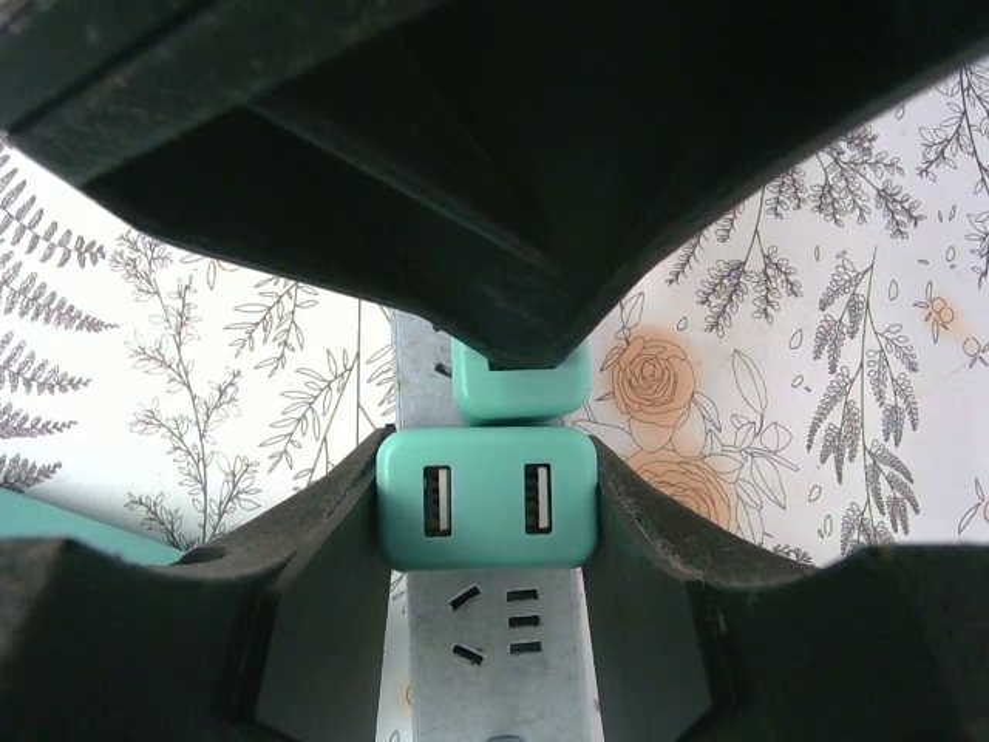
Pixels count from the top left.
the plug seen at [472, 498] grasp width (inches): 1.0
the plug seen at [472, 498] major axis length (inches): 1.5
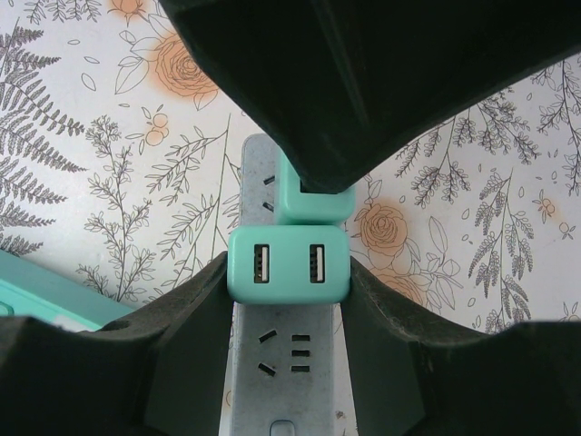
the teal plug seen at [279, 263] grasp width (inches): 1.0
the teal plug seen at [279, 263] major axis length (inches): 1.5
